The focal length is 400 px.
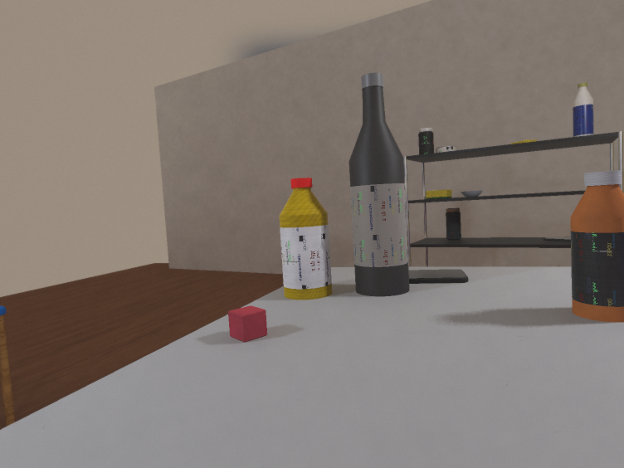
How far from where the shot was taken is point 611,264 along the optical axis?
37.6cm

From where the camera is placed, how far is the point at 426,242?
1.763 meters

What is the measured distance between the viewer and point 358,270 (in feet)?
1.825

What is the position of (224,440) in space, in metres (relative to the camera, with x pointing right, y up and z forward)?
(-0.049, -0.116, 0.227)

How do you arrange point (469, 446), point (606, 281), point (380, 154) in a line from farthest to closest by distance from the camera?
point (380, 154)
point (606, 281)
point (469, 446)

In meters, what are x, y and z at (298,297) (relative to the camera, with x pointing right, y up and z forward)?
(-0.019, -0.087, 0.548)

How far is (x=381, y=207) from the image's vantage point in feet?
1.734

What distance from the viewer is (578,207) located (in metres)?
0.401

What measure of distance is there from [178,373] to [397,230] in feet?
1.078

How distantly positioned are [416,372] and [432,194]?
161.7 cm

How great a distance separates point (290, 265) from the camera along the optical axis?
550mm

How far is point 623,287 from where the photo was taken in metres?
0.376

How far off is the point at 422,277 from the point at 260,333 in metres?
0.303

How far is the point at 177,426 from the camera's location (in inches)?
9.62

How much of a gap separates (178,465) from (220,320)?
26.6cm

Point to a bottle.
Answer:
(304, 244)

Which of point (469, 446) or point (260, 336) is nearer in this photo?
point (469, 446)

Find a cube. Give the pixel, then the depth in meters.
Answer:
(247, 324), 0.389 meters

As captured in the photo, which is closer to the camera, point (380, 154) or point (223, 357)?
point (223, 357)
